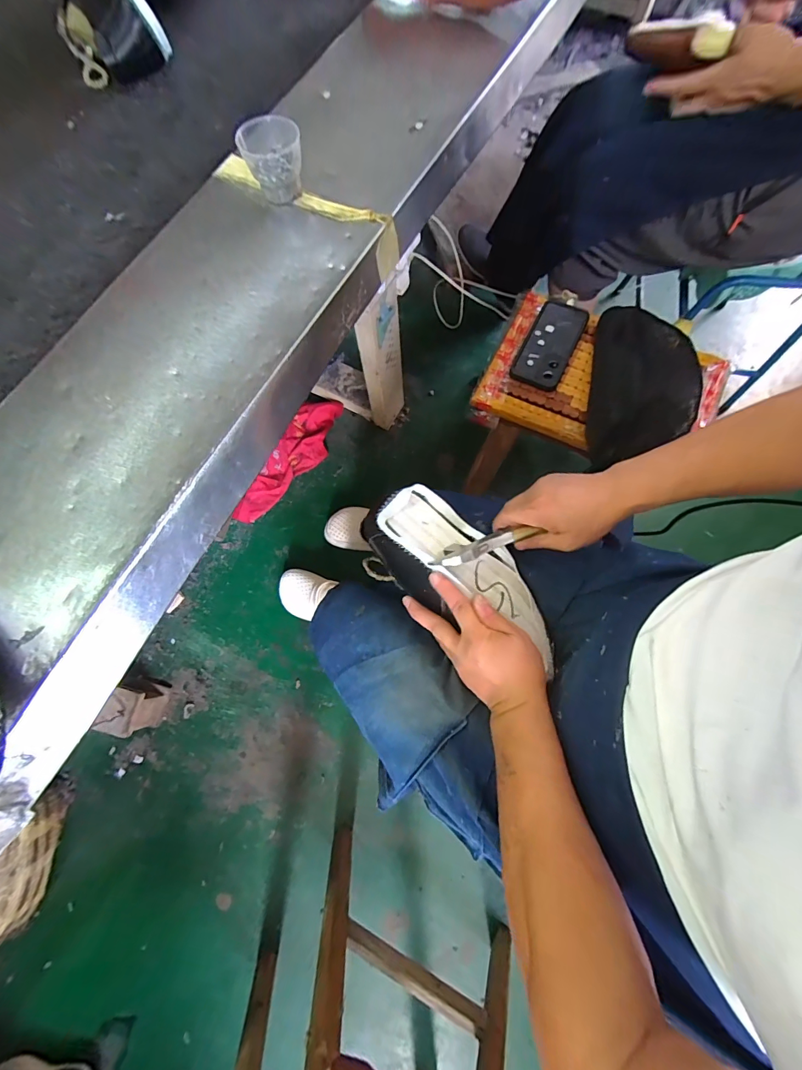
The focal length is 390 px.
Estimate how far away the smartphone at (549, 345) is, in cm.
65.2
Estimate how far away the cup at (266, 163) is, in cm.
42.4
